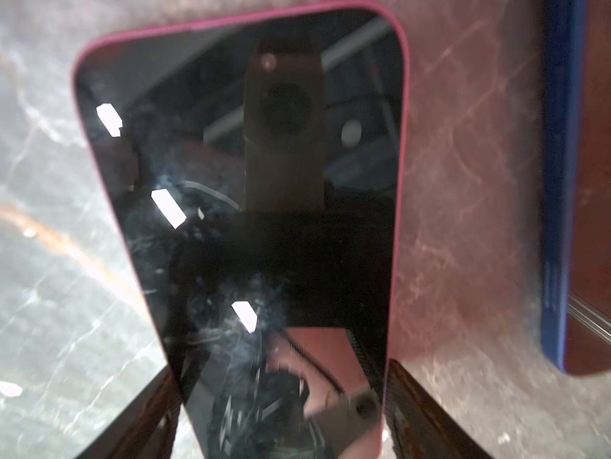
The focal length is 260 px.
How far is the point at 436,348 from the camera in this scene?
10.2 centimetres

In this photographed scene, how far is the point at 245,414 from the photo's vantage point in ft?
0.297

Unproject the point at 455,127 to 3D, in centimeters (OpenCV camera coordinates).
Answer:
(3.8, -2.5, 7.0)

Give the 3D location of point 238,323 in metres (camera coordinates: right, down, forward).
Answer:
(-0.021, 0.027, 0.077)

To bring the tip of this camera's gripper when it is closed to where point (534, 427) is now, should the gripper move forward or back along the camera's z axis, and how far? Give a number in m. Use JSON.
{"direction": "forward", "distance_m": 0.032}

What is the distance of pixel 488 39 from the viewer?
0.063 metres

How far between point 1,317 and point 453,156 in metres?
0.154

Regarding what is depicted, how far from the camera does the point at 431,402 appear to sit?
0.075 meters

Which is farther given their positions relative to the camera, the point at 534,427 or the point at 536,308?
the point at 534,427

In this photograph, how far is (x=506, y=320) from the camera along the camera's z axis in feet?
0.325

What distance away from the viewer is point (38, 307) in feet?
0.263

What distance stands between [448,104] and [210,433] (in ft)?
0.411

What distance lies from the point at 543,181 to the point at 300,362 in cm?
8.6

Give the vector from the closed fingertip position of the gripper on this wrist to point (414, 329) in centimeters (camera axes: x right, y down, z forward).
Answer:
(4.8, -1.6, 0.2)

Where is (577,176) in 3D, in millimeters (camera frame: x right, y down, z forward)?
(66, -12, 69)

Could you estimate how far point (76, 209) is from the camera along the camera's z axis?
0.069m

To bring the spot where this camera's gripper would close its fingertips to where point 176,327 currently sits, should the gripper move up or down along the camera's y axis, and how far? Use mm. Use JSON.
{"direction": "up", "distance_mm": 21}

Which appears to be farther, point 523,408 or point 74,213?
point 523,408

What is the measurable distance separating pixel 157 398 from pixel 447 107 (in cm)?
11.0

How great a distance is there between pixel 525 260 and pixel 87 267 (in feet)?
0.461

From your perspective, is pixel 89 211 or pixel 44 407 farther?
pixel 44 407

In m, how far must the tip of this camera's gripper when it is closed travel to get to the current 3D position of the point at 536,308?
0.092

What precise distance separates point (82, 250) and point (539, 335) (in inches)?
6.33

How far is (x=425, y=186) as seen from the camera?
0.249ft

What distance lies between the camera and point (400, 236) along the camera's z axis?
3.21 inches

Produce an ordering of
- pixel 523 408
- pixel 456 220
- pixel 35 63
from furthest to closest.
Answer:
pixel 523 408 > pixel 456 220 > pixel 35 63

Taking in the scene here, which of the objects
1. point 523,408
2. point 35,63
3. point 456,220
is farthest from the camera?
point 523,408
